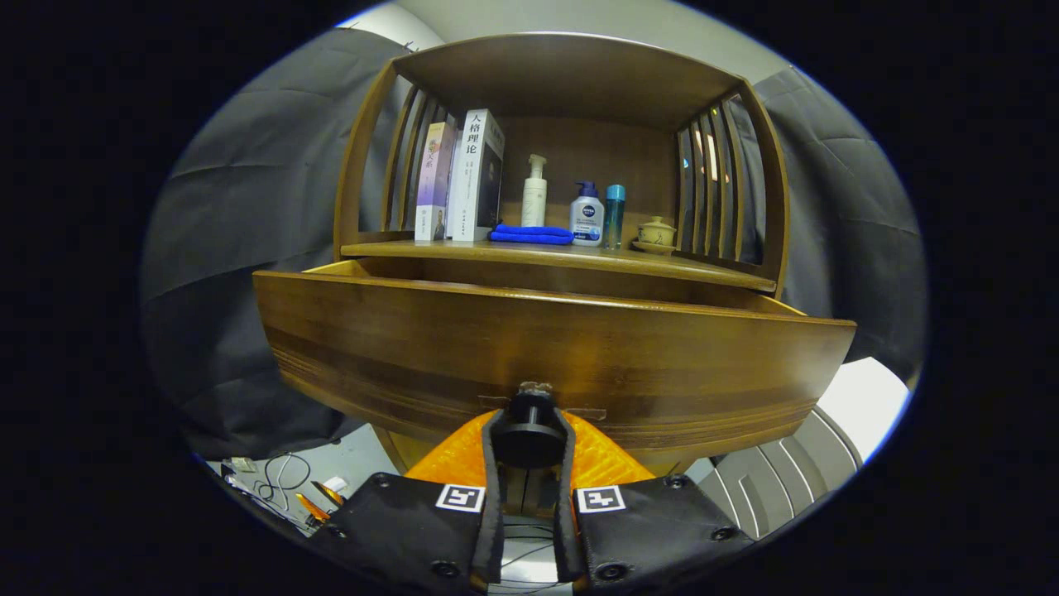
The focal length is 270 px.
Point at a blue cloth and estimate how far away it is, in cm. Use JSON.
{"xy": [509, 233], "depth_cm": 42.2}
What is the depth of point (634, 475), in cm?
7.3
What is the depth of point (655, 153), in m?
0.49
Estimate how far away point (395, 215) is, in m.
0.41
